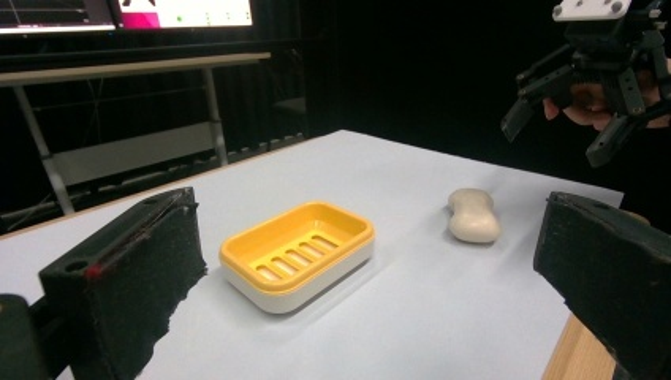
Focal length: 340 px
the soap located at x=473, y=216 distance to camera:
35.5 cm
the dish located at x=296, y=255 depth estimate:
33.8 cm
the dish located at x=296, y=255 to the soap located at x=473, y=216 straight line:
18.6 cm
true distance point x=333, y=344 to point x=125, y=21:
182.3 cm
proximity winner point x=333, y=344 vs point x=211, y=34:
point x=333, y=344
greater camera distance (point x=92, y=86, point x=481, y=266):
point x=92, y=86
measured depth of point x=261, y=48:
130.0 cm
